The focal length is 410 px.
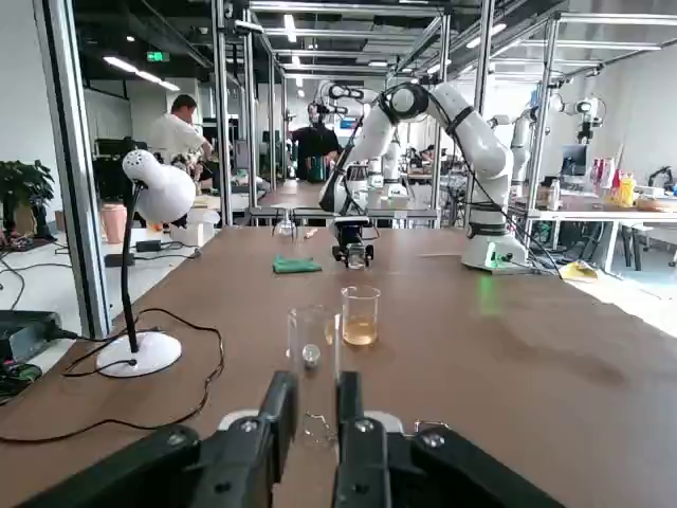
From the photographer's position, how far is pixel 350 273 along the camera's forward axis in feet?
4.101

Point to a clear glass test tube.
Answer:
(313, 349)

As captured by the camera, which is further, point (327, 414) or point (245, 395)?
point (245, 395)

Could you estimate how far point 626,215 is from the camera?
8.819 feet

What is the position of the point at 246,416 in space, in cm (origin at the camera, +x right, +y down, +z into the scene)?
(-2.7, 4.6, 11.9)

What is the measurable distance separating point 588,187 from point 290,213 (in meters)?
2.299

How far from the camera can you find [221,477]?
81mm

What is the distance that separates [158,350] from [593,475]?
2.225 feet

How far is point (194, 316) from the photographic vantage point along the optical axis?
3.005 feet

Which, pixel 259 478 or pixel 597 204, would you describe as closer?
pixel 259 478

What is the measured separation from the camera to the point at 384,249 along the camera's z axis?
156.2 centimetres

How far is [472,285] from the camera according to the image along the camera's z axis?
3.818 ft

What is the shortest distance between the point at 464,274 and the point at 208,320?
2.501ft

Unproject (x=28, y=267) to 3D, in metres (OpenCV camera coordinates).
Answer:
(-0.977, 0.023, 1.273)

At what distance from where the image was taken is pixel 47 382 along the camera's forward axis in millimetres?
648

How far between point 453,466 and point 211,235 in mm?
1749

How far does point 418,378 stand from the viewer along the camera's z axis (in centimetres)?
68.4
